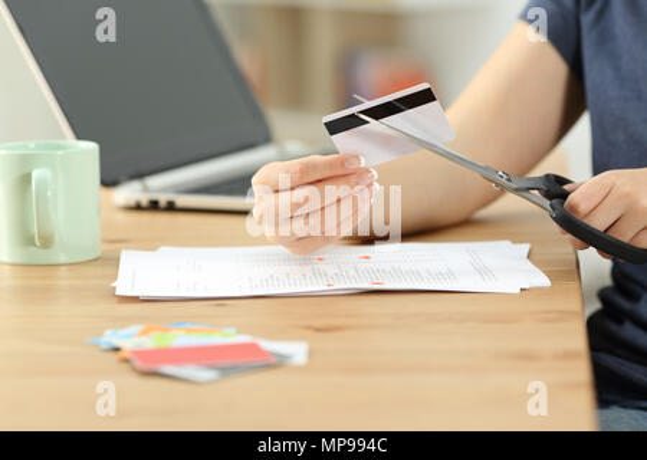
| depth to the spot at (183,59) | 137.0 centimeters |
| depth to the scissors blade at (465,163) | 97.2 centimeters |
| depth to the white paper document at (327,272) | 100.2 centimeters |
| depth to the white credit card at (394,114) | 96.1 centimeters |
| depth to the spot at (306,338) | 85.7 centimeters |
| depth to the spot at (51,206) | 102.7 centimeters |
